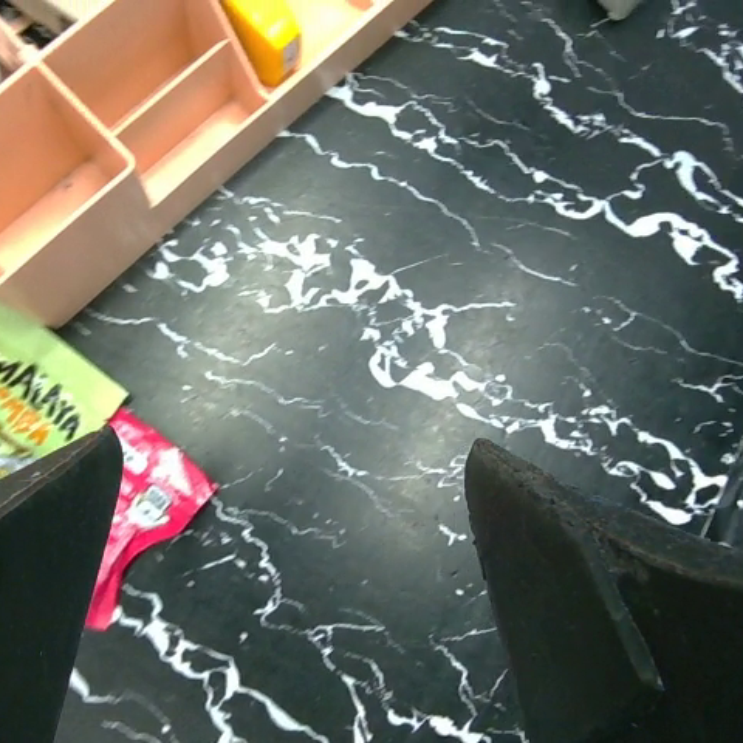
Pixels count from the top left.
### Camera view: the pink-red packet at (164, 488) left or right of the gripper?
left

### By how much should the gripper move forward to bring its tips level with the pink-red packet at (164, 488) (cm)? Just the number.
7.4

